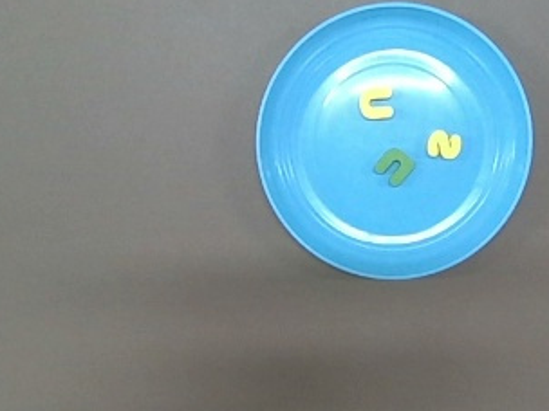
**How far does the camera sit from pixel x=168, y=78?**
53 cm.

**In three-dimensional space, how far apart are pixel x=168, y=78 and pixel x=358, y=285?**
21 cm.

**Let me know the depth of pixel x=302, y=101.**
51 cm.

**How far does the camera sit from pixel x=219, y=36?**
52 cm.

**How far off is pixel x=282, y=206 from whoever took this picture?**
51 cm.

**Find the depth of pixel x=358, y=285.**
54 cm.

